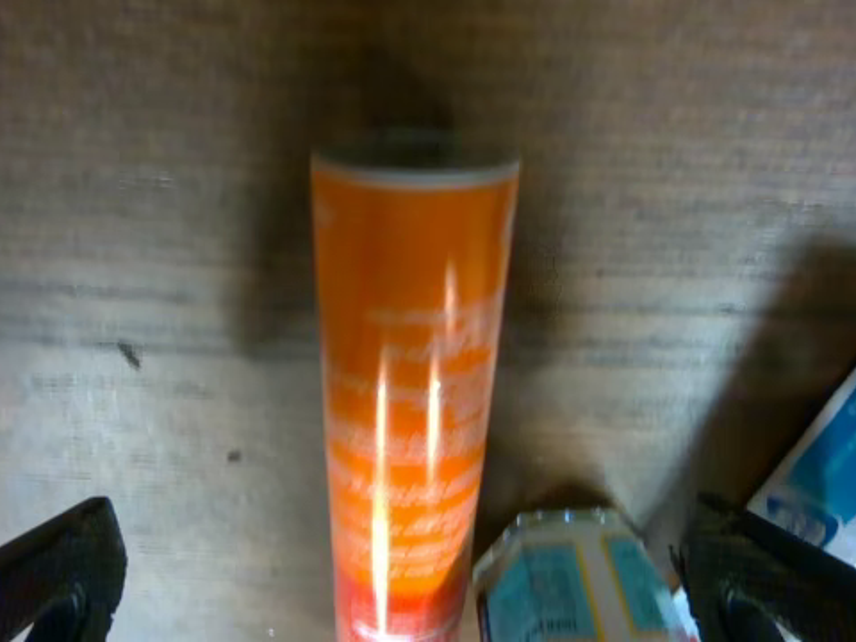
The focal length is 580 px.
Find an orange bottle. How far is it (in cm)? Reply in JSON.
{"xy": [414, 197], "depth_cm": 6.9}
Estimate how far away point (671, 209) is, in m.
0.097
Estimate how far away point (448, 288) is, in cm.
7.5
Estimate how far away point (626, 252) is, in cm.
10.1
